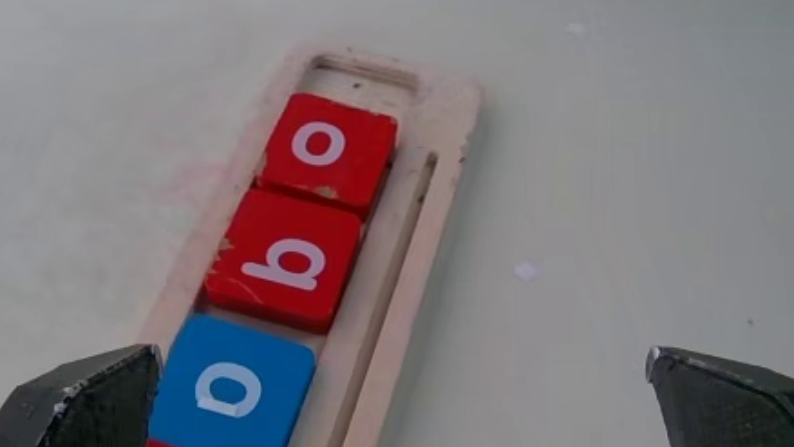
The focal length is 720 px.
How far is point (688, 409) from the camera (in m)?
0.092
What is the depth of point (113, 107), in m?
0.210
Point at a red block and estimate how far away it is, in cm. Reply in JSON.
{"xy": [279, 270], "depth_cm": 17.3}
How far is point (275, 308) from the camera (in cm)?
16.9
